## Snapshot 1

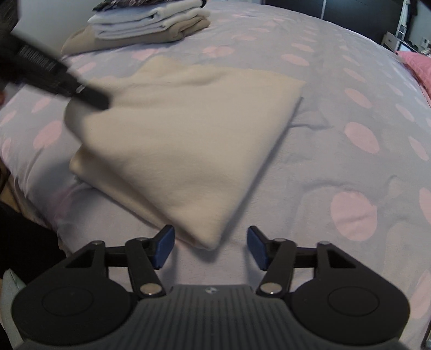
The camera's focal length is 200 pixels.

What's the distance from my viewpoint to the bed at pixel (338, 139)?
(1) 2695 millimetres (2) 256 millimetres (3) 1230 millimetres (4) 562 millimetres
2
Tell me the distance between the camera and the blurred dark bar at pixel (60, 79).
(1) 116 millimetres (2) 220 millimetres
1
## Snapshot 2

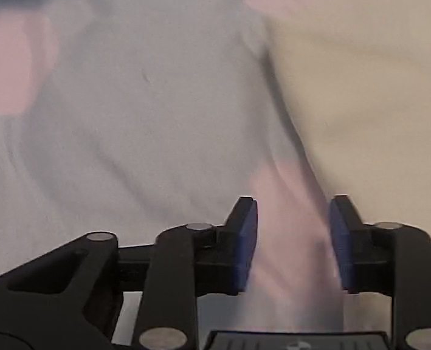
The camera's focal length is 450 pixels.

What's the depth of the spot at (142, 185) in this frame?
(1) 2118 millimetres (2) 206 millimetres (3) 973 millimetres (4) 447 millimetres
2
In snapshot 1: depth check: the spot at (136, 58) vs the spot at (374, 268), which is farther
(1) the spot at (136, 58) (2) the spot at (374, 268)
1
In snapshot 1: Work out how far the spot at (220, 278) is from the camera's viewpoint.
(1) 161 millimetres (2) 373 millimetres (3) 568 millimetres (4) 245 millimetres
1
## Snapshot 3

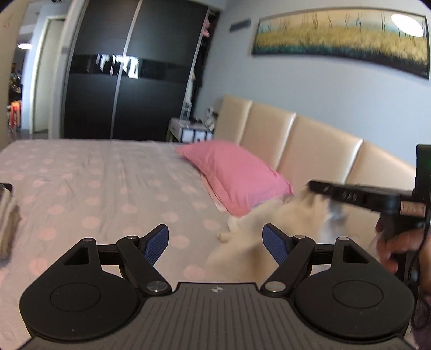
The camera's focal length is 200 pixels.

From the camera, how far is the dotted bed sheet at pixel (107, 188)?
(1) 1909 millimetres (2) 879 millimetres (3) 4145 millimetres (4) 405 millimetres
2
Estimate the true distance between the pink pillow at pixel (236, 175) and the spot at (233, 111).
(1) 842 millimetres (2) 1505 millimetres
1
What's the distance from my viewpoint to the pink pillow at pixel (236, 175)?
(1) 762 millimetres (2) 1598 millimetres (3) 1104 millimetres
3
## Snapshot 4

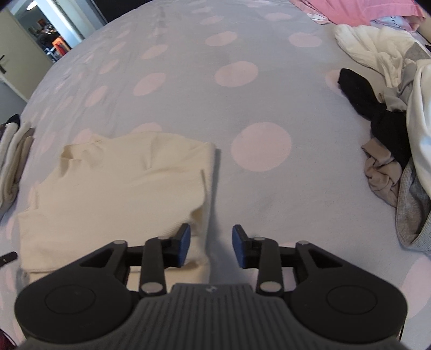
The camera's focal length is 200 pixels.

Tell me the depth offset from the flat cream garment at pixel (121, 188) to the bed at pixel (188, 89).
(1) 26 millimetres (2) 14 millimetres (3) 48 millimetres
3
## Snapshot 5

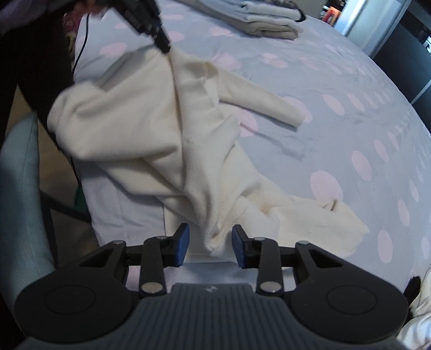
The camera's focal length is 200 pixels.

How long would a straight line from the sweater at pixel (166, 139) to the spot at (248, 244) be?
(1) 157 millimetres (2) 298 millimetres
1
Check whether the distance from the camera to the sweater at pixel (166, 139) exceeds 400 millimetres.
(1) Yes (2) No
2
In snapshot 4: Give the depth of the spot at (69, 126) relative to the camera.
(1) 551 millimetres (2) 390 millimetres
2
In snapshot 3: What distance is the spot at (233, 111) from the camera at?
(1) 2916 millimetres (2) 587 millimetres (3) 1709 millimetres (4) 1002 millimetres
3
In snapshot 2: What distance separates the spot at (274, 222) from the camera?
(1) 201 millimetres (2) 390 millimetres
1
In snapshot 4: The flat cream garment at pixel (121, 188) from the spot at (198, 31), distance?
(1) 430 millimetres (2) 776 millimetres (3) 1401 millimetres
1
